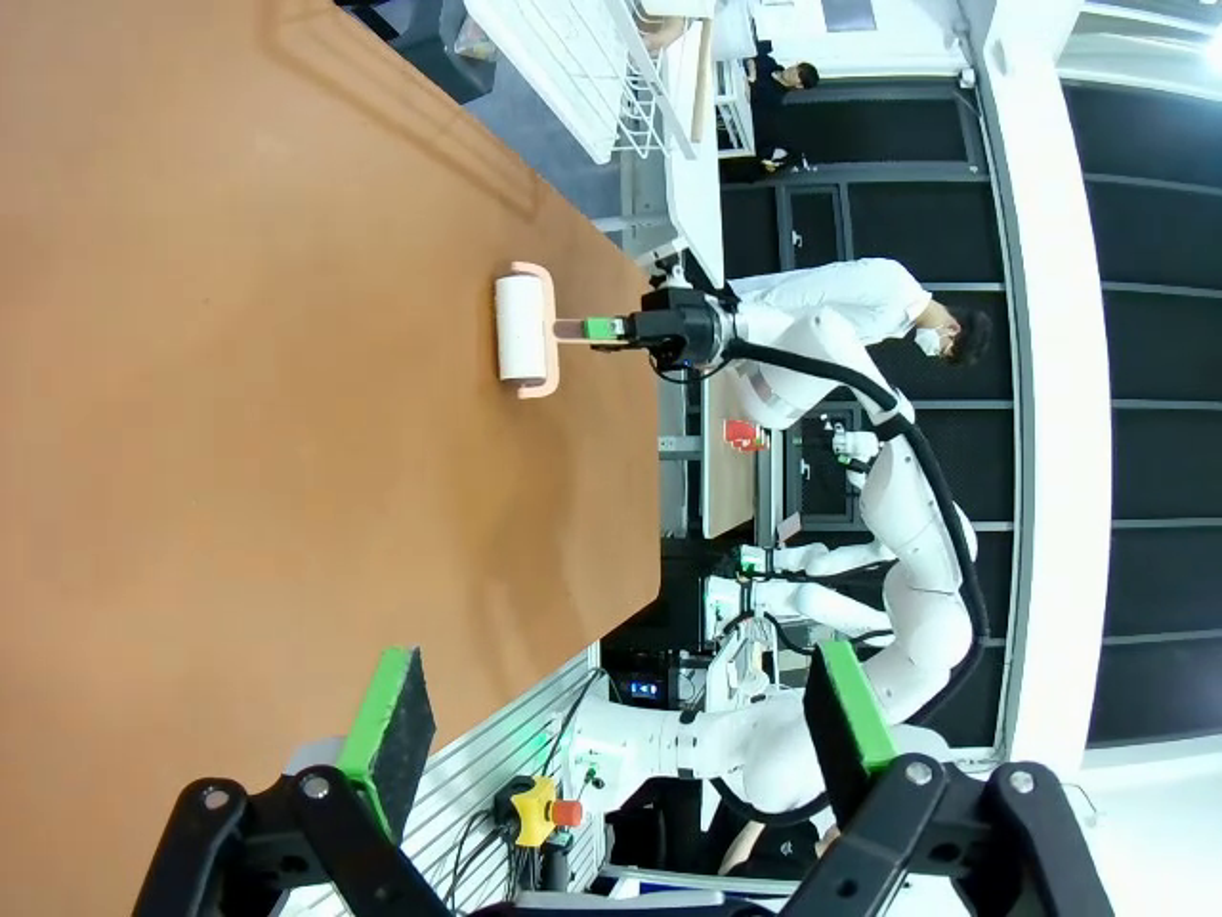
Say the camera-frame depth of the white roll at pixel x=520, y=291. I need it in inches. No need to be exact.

Maybe 25 in.

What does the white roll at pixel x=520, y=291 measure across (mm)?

Something like 44 mm.

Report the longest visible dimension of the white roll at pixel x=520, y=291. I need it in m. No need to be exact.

0.10 m, roughly.

